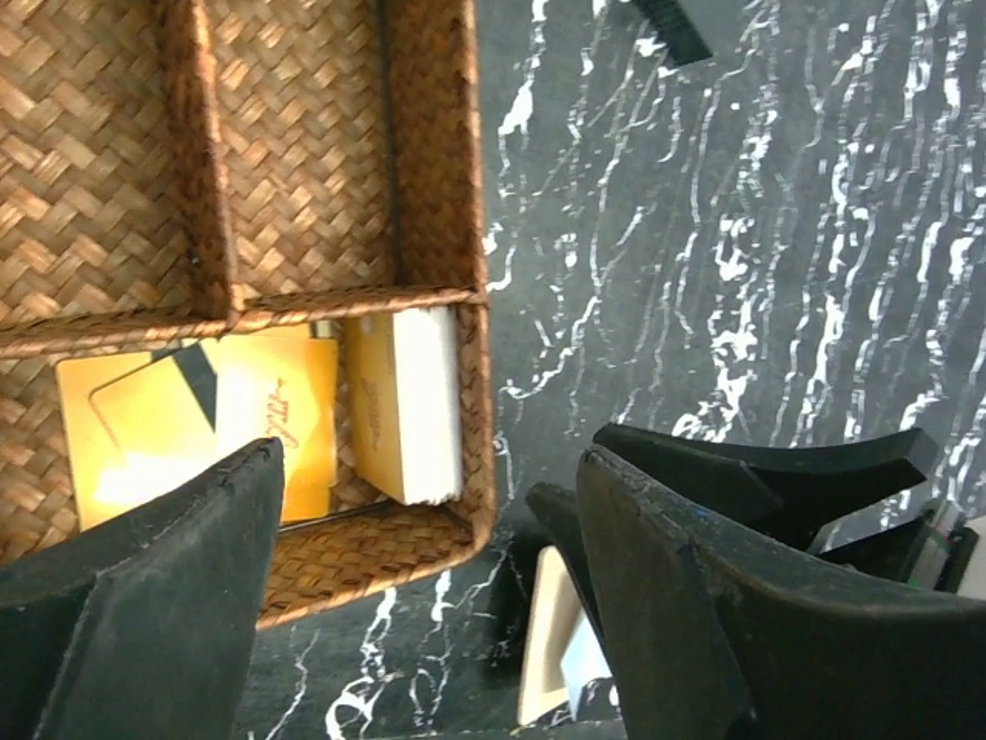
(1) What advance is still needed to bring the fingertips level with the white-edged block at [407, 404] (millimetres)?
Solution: 84 millimetres
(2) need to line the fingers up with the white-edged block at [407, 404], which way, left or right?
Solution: left
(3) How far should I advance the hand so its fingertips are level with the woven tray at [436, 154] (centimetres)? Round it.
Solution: 16 centimetres
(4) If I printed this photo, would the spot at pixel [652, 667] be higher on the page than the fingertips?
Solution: no
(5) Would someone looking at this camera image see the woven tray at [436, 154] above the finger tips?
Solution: yes
